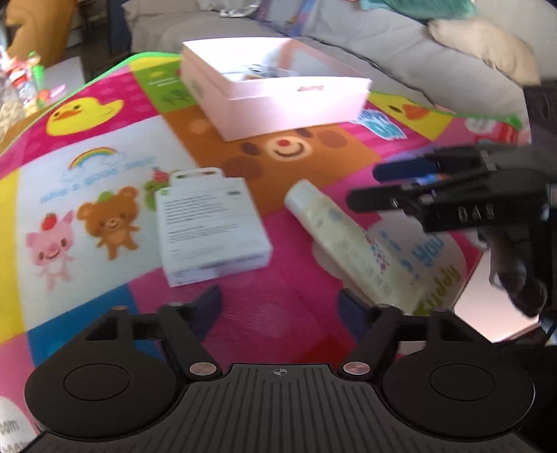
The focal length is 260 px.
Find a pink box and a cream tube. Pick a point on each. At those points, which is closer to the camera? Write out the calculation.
Pink box: at (327, 92), depth ≈ 27.0 cm
Cream tube: at (358, 253), depth ≈ 16.2 cm
Compare the depths: 16.2 < 27.0
Answer: cream tube
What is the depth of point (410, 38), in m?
0.694
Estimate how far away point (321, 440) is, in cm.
3.6
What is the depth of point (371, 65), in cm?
82.5
